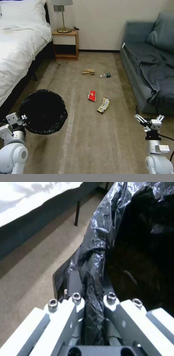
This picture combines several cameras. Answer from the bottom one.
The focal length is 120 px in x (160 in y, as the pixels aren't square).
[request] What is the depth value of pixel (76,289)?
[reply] It's roughly 4.1 in from the lens.
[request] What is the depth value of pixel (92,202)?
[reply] It's roughly 55.2 in from the lens.
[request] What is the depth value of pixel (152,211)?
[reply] It's roughly 6.9 in from the lens.
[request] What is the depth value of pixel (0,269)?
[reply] It's roughly 22.4 in from the lens.
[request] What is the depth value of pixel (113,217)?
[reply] It's roughly 5.3 in from the lens.
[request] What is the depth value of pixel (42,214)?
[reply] It's roughly 18.7 in from the lens.
